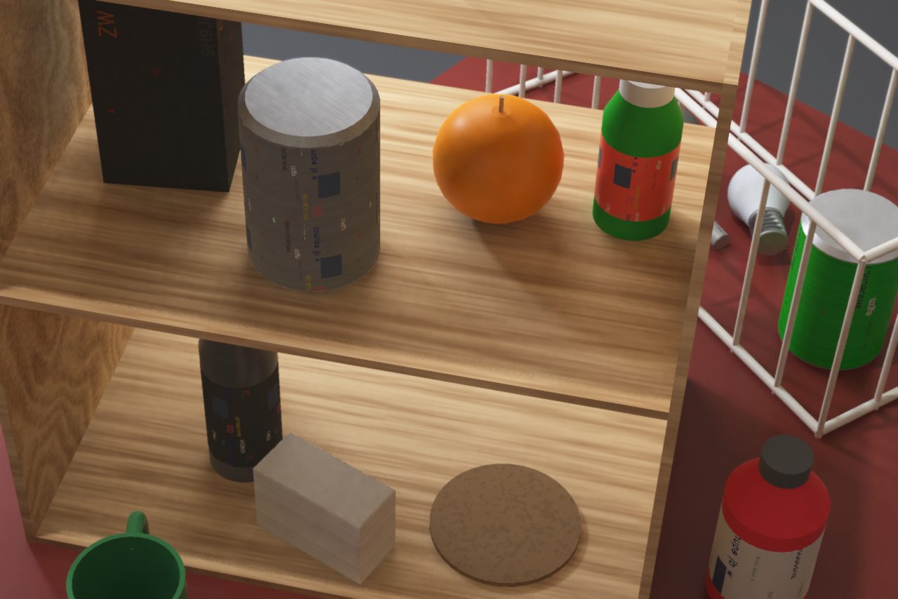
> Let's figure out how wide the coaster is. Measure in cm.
9.5 cm
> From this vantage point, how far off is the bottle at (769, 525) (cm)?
104.7 cm
